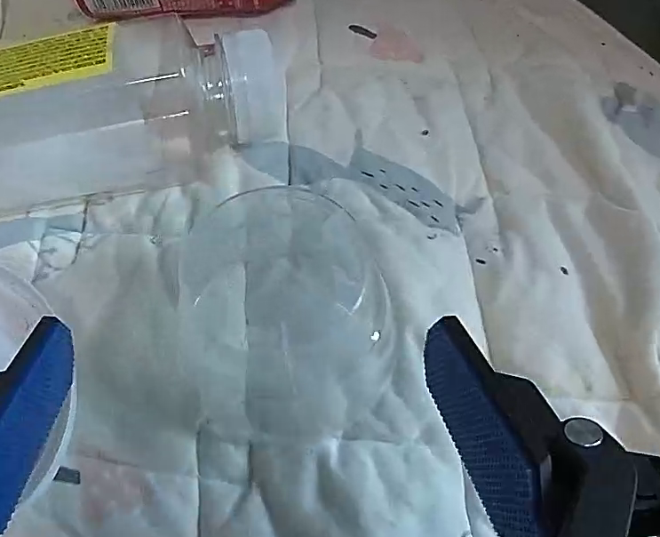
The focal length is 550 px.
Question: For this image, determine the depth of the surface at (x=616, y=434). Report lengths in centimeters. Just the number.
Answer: 14.9

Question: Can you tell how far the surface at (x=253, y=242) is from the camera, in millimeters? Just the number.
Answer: 182

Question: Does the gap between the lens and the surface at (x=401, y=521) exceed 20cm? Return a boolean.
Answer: False

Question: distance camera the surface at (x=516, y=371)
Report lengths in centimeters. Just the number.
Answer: 16.1

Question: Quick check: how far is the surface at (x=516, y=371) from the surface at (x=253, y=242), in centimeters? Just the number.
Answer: 9.5

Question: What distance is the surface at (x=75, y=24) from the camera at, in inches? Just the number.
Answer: 9.9

